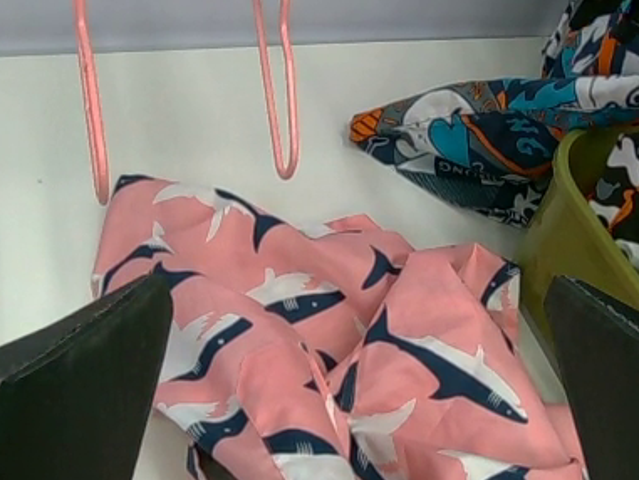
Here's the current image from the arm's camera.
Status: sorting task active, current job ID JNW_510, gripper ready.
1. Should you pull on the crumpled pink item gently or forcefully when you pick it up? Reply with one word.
Gently
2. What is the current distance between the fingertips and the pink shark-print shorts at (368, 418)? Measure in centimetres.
38.6 cm.
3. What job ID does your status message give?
The job ID is JNW_510.
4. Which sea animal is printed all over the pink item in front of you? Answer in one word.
Sharks
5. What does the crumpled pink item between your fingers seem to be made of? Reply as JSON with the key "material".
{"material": "fabric"}
